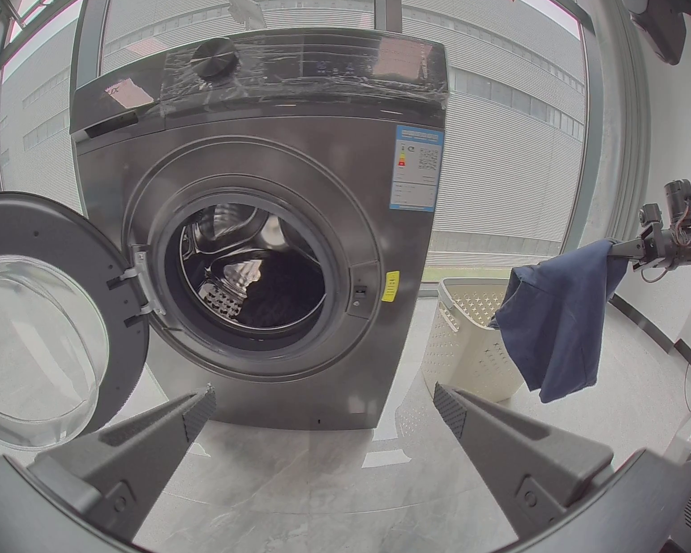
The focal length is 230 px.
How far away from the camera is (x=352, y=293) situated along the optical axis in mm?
372

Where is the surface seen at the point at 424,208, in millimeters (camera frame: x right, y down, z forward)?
(110, -93, 310)

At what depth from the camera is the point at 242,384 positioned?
45.6cm

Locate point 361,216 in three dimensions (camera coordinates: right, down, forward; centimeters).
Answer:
(2.3, -8.1, 31.2)

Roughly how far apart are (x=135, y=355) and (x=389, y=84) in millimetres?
582

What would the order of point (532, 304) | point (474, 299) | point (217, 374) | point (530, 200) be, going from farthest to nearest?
point (530, 200) > point (474, 299) > point (217, 374) > point (532, 304)

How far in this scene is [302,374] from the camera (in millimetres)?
452

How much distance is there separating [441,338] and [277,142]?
24.92 inches

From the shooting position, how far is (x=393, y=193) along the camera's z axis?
297mm

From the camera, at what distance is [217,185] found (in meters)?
0.277

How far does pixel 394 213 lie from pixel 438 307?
1.473 feet

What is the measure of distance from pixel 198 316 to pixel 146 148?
1.068ft

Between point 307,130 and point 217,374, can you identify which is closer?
point 307,130

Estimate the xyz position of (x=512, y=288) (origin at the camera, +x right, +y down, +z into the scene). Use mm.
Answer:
(301, 22, 371)

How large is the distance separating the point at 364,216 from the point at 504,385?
70.8 cm

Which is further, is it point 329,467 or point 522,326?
point 329,467

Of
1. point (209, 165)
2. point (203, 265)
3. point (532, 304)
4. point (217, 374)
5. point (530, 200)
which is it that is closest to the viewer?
point (209, 165)

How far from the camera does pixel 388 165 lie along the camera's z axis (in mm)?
278

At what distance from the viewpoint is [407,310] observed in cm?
39.0

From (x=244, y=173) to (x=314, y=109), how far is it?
0.122m

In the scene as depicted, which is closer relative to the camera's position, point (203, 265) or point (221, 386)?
point (221, 386)

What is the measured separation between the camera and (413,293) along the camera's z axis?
0.374 metres

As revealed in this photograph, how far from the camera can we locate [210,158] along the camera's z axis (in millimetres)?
256
